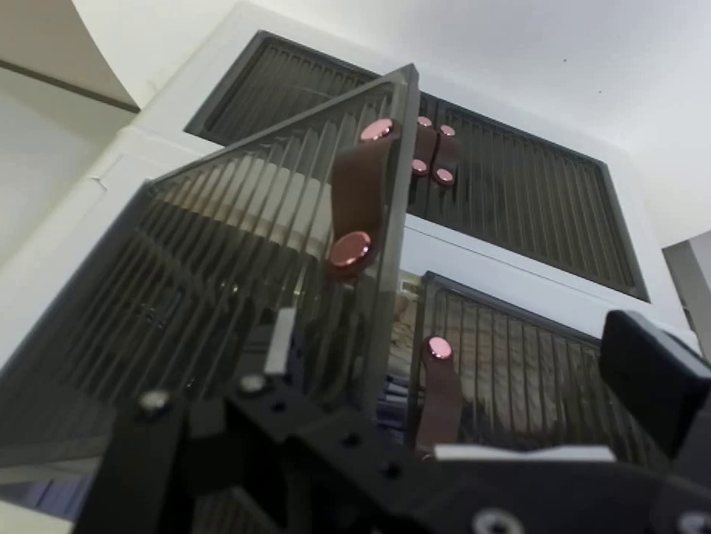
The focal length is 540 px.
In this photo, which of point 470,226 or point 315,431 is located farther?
point 470,226

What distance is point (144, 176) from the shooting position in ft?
1.193

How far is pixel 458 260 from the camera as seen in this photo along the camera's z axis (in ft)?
1.331

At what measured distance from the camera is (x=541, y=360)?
0.372m

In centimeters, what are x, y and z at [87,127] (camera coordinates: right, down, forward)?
(-45.0, -23.4, 91.0)

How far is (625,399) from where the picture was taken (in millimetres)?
148

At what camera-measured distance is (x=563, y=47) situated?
56.4 centimetres

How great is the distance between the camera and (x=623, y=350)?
14.9 cm

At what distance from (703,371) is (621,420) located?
269mm

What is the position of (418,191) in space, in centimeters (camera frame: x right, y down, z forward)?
(5.3, -6.3, 45.4)

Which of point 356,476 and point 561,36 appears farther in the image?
point 561,36

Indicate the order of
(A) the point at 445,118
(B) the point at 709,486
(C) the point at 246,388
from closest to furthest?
(B) the point at 709,486 < (C) the point at 246,388 < (A) the point at 445,118

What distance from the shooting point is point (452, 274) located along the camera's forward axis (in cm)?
39.3

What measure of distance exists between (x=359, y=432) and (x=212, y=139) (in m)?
0.358

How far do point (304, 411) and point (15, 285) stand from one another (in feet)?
0.864

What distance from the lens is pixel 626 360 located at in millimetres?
148

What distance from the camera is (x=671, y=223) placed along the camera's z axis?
68.4 centimetres

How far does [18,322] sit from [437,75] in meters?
0.483

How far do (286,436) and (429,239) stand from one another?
32.6 cm

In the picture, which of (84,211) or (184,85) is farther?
(184,85)

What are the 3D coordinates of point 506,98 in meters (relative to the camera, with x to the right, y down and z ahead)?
(0.168, -0.188, 0.609)

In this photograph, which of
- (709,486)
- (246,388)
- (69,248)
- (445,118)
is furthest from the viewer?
(445,118)

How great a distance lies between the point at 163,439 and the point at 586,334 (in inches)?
14.37
